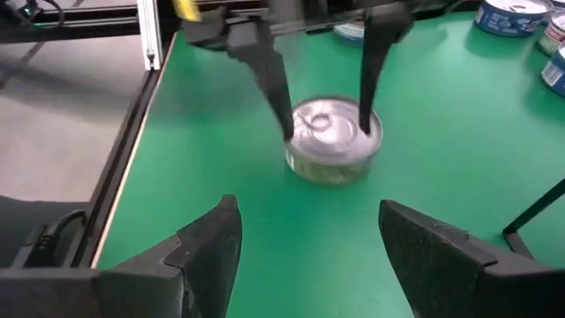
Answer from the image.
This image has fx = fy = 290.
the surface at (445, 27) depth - 43.0 centimeters
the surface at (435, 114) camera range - 30.3 centimeters
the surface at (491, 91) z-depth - 32.7 centimeters
